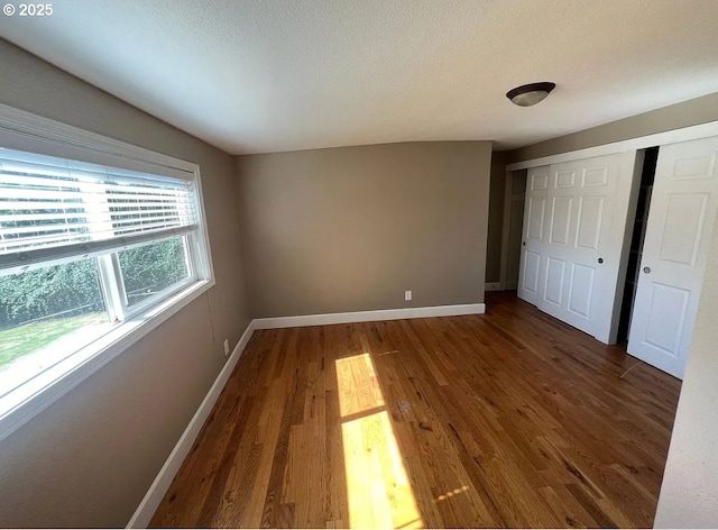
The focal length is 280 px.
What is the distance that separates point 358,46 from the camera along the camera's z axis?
3.75 feet

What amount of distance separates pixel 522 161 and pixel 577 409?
329cm

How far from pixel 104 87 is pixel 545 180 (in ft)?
14.1

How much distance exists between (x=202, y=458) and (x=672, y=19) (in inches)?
125

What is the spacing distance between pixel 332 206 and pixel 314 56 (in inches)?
86.3

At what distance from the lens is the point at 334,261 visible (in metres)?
3.52

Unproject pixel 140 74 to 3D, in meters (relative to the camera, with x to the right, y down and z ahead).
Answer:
(-0.95, -0.83, 1.21)

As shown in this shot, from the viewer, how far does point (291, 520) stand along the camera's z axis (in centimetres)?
138

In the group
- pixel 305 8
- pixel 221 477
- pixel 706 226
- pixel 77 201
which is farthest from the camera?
pixel 706 226

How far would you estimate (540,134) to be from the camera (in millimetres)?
3055

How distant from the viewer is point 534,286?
396 centimetres

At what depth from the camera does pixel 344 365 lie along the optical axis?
8.89ft

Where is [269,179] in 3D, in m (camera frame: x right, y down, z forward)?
(-1.05, -1.01, 3.26)

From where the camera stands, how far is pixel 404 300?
3713 mm

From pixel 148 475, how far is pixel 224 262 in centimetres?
178

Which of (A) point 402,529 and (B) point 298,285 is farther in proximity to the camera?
(B) point 298,285

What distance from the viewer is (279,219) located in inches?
133

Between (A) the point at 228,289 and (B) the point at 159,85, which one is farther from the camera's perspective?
(A) the point at 228,289

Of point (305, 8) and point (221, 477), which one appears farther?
point (221, 477)

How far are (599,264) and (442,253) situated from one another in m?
1.61

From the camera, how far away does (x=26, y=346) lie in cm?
100

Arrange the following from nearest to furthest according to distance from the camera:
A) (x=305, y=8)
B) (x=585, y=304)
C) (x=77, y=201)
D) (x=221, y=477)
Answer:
(x=305, y=8), (x=77, y=201), (x=221, y=477), (x=585, y=304)

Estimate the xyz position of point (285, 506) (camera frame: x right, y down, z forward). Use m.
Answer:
(-0.38, 1.25, 1.44)
